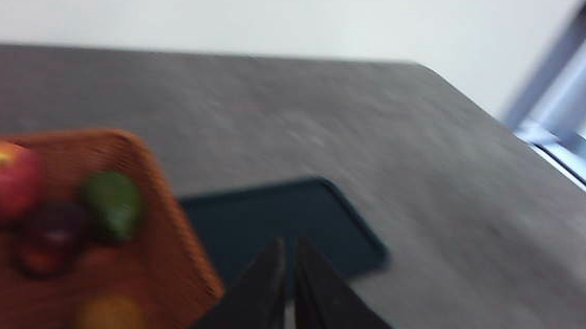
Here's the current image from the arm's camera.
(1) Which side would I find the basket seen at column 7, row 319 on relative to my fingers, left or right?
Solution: I'm going with left.
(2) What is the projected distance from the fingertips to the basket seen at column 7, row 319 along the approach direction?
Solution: I'd say 7.8 in.
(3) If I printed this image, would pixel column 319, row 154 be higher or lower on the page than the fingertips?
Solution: Pixel column 319, row 154 is higher in the image.
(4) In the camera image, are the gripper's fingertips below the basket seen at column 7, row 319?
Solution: No.
